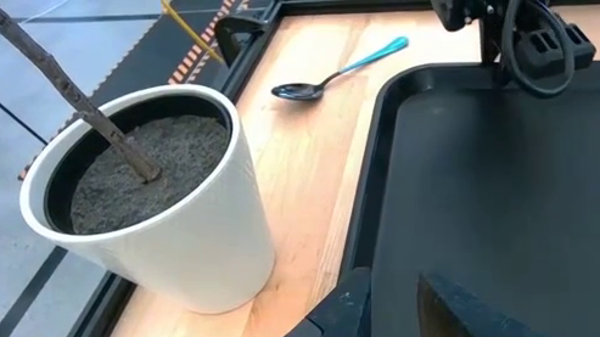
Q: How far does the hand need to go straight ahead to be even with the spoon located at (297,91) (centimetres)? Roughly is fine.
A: Close to 38 cm.
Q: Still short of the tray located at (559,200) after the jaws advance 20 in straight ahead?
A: no
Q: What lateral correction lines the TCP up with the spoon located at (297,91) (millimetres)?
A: 82 mm to the left, more or less.
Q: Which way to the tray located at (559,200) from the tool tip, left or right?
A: The tray located at (559,200)? right.
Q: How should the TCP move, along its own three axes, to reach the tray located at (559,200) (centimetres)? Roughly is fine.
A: Move the gripper 16 cm to the right, 4 cm down and 23 cm forward.
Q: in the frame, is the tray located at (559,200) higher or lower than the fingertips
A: The tray located at (559,200) is higher in the frame.
